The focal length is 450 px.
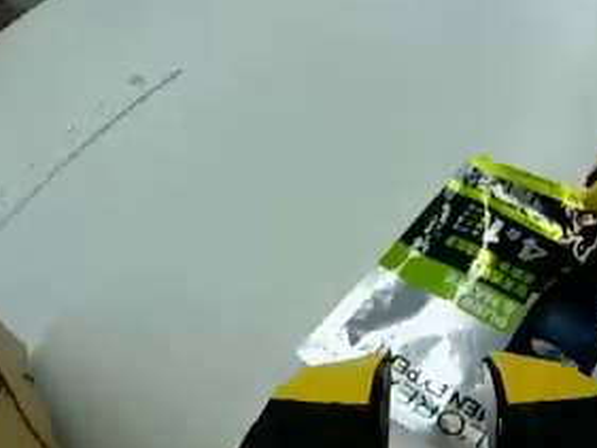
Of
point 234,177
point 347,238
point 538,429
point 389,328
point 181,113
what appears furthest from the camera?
point 181,113

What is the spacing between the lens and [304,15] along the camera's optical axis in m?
0.419

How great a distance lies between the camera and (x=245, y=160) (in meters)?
0.303

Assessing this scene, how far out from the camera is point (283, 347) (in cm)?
21.7

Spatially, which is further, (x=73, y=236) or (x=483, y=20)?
(x=483, y=20)

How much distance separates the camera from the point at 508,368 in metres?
0.096

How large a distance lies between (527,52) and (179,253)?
0.306 m

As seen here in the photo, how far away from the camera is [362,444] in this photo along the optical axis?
7.9 cm

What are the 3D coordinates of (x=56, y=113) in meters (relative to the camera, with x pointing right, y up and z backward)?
(-0.263, 0.099, -0.413)

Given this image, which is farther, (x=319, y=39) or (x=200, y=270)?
(x=319, y=39)

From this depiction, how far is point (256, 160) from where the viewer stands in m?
0.300

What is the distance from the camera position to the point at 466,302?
20.4cm

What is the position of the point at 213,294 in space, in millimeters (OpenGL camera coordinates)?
(-48, -39, -244)

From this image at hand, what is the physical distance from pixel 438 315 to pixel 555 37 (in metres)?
0.284

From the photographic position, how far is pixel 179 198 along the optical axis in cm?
29.5

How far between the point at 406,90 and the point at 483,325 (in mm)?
189

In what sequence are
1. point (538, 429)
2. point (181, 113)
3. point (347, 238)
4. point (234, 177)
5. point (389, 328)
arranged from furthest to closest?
point (181, 113) → point (234, 177) → point (347, 238) → point (389, 328) → point (538, 429)

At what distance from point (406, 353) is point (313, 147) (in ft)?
0.500

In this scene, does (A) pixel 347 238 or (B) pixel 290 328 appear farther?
(A) pixel 347 238

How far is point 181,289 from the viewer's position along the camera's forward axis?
250 millimetres

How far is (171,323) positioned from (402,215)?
5.66 inches

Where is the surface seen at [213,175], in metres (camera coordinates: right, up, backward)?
(-0.058, 0.031, -0.300)

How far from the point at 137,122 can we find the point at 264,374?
248mm
